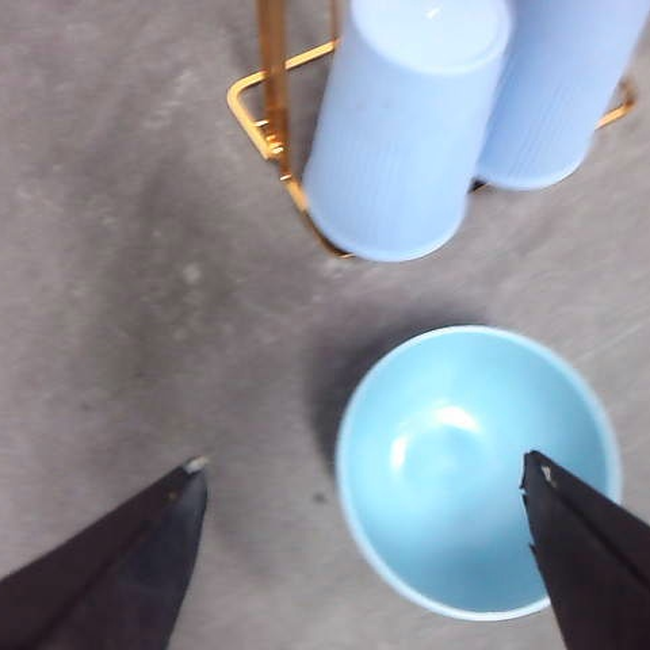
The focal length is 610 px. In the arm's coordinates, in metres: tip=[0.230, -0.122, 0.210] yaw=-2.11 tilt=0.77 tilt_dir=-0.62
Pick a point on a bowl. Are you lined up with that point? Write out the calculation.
Bowl: pixel (444, 419)
Where the gripper would land if it went straight down: (340, 543)
Offset right in the image ≈ 0.054 m
Offset up in the image ≈ 0.060 m
Image right, in the arm's axes = (cos(yaw), sin(yaw)) = (cos(-2.11), sin(-2.11)) = (-0.513, -0.858)
Image up, in the arm's axes = (-sin(yaw), cos(yaw)) = (0.858, -0.513)
Move = offset right * image right + offset up * image up = 0.054 * (-0.513, -0.858) + 0.060 * (0.858, -0.513) = (0.024, -0.077) m
Target = tip + move = (0.230, -0.122) + (0.024, -0.077) = (0.254, -0.199) m
Distance to move = sqrt(0.024^2 + (-0.077)^2) = 0.081 m
Lined up (within 0.02 m)? 0.081 >= 0.02, so no
